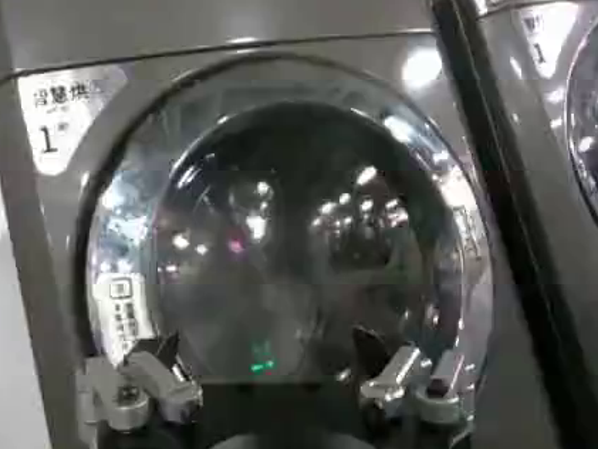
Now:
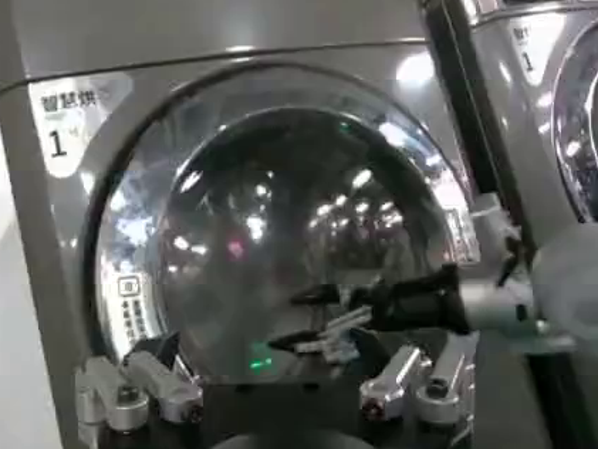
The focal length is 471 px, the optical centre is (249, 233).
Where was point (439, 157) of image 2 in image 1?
[447, 153]
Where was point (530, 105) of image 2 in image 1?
[542, 99]
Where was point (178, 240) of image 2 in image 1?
[174, 240]
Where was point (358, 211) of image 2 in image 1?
[363, 209]
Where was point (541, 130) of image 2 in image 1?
[554, 124]
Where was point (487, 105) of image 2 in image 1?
[497, 99]
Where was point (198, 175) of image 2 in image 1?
[195, 172]
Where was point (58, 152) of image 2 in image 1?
[49, 149]
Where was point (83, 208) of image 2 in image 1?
[74, 207]
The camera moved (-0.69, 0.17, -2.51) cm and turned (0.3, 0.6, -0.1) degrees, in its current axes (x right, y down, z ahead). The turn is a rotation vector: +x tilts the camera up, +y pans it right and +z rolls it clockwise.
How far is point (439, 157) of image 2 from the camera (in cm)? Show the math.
In image 1: (447, 153)
Lens distortion: small
With the camera's turn undone = (447, 153) rotated by (-0.3, -0.6, 0.1) degrees = (441, 156)
Disparity in x = 441 - 439 = 2 px, too small to triangulate
Depth by eye ~ 70.6 cm
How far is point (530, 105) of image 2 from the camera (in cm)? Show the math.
In image 1: (542, 99)
Lens distortion: small
With the camera's turn undone = (542, 99) rotated by (-0.3, -0.6, 0.1) degrees = (535, 103)
Disparity in x = 535 - 530 = 5 px, too small to triangulate
Depth by eye ~ 79.1 cm
